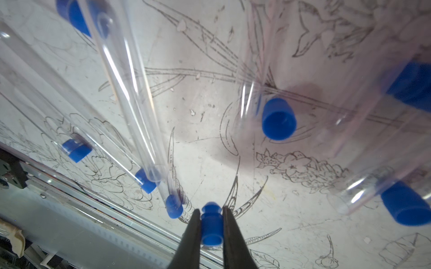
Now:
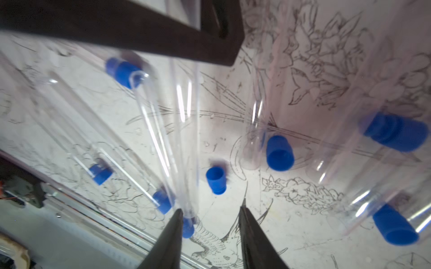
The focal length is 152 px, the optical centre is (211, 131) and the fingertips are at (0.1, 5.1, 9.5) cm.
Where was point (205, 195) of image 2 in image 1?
[193, 172]
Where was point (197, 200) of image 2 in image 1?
[184, 178]
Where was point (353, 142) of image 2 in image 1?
[370, 105]
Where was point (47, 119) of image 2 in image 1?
[8, 86]
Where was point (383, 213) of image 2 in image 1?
[393, 191]
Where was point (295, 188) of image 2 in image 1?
[293, 164]
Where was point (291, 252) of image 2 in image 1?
[285, 232]
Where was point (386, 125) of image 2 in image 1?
[418, 78]
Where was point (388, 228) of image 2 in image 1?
[399, 208]
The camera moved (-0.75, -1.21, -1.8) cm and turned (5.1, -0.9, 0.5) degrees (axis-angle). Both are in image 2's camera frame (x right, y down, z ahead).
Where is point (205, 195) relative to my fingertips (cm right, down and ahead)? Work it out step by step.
Match in image 1: (193, 172)
Lens distortion: small
Without the rotation = (193, 172) rotated by (-5.1, 0.9, -0.5) degrees = (195, 187)
Parallax in x = 195 - 205 = -10 px
Pixels from centre = 195 - 211 = -16 px
Depth = (focal length * move right - pixels from centre * move ahead) / parallax = (152 * (-0.75) - (-16) * (-1.8)) / (-10) = (-114 - 28.8) / (-10) = -142.8 / (-10) = 14.3 cm
Right of the camera ~ -0.6 cm
Down from the camera ~ 5.6 cm
From the fingertips = (right, down, depth) - fingertips = (-0.6, 5.6, 14.3) - (0.1, 5.1, 9.5) = (-0.7, 0.5, 4.8) cm
Would the fingertips close on that exact spot? no
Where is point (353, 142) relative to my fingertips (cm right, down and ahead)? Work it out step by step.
Match in image 1: (370, 105)
Lens distortion: small
Without the rotation = (370, 105) rotated by (-5.1, 0.9, -0.5) degrees = (373, 117)
Parallax in y = 117 - 142 = -25 px
Pixels from centre = 117 - 131 = -14 px
Depth = (focal length * move down - pixels from centre * move ahead) / parallax = (152 * (-1.21) - (-14) * (-1.8)) / (-25) = (-183.92 - 25.2) / (-25) = -209.12 / (-25) = 8.4 cm
Right of the camera = (x - centre x) * depth / focal length = (353 - 211) * 8.4 / 152 = 7.8 cm
Down from the camera = (y - centre y) * depth / focal length = (142 - 131) * 8.4 / 152 = 0.6 cm
From the fingertips = (right, down, depth) - fingertips = (7.8, 0.6, 8.4) - (0.1, 5.1, 9.5) = (7.7, -4.5, -1.1) cm
Would the fingertips close on that exact spot? no
